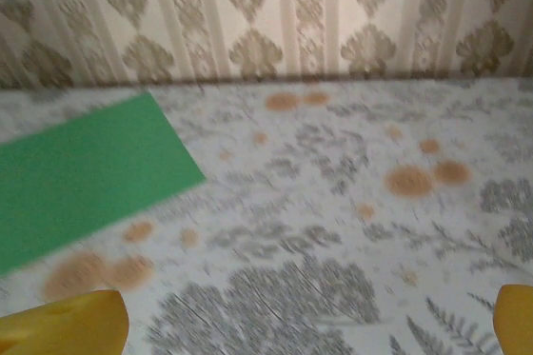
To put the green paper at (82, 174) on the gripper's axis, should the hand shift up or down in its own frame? down
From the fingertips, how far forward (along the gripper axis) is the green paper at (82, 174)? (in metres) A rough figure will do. 0.26
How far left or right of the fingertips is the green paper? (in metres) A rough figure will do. 0.22 left
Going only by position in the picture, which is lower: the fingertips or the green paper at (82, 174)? the fingertips
